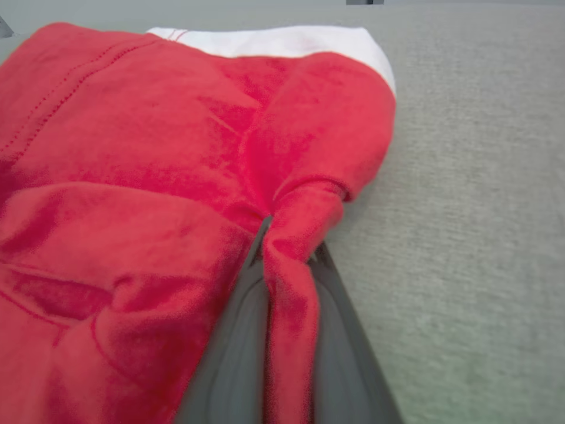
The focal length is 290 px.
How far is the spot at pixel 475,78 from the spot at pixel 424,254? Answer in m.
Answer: About 0.112 m.
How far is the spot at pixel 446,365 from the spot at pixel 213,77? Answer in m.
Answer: About 0.139 m.
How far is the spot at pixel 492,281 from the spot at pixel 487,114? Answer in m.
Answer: About 0.083 m.
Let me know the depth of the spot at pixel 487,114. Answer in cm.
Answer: About 12.8 cm.
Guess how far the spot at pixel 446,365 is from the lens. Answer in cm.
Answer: About 7.8 cm.
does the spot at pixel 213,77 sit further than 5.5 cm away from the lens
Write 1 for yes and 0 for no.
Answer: 1
